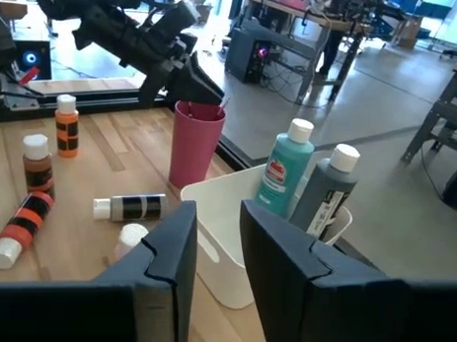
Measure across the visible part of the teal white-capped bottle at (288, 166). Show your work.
True size: about 4.8 cm
Edges: (269, 158), (303, 172)
Size in the image = sqrt((303 - 269)^2 + (172 - 158)^2) = 37 px
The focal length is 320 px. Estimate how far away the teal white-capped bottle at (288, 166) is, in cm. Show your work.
Depth = focal length * true size / size in the image = 320 * 4.8 / 37 = 41.5 cm
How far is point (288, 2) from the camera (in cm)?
322.8
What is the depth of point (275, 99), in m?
3.367
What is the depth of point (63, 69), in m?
2.994
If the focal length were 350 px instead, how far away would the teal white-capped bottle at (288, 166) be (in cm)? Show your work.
Depth = focal length * true size / size in the image = 350 * 4.8 / 37 = 45.4 cm
